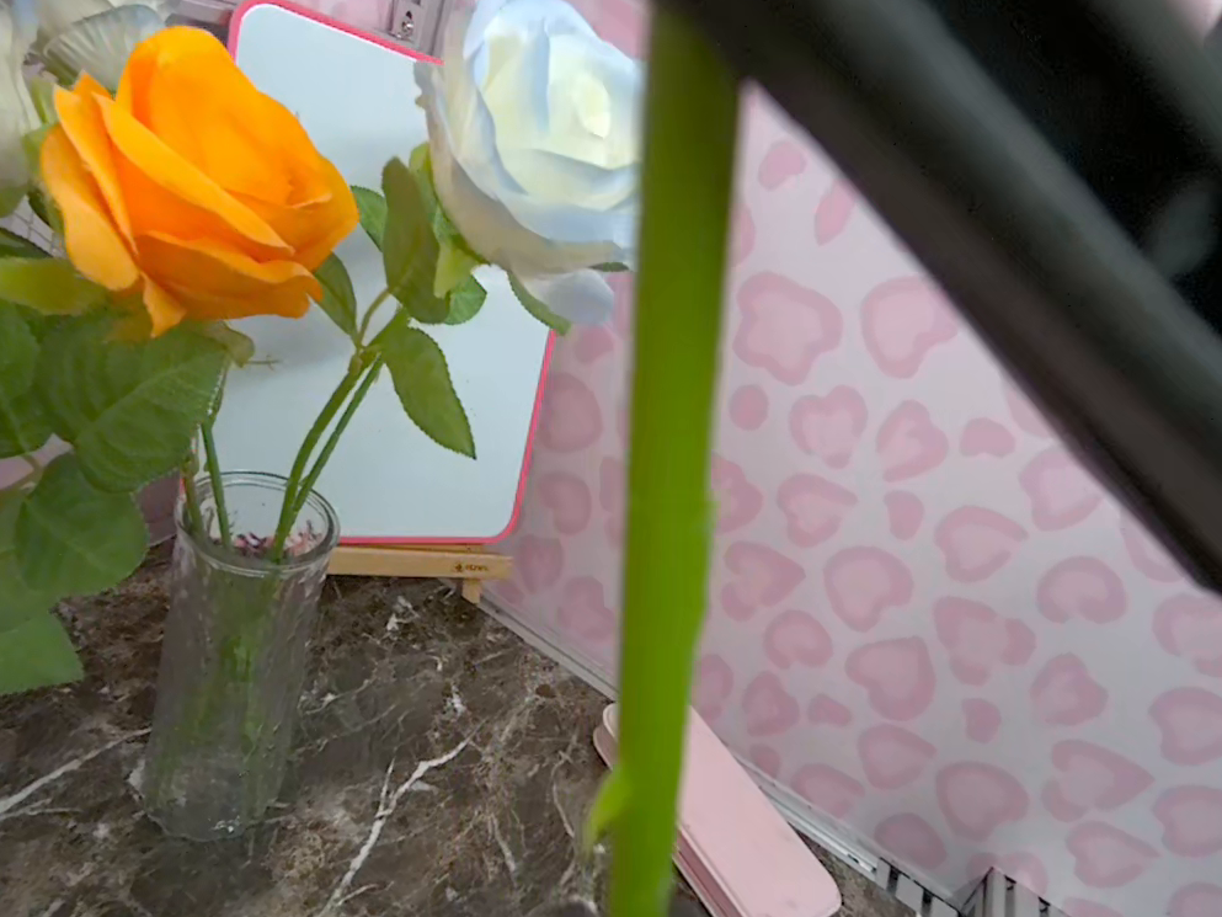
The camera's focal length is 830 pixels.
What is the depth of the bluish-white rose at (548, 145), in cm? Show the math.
Actual size ≈ 5.9 cm
Edges: (469, 245), (622, 53)
Apparent size = √((622 - 469)² + (245 - 53)²) = 246 px
Distance = focal length · actual size / apparent size = 830 · 5.9 / 246 = 19.9 cm
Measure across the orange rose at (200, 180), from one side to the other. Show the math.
Actual size ≈ 5.9 cm
Edges: (98, 283), (278, 103)
Apparent size = √((278 - 98)² + (283 - 103)²) = 255 px
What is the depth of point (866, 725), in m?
0.728
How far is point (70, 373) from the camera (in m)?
0.203
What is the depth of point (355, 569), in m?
0.656
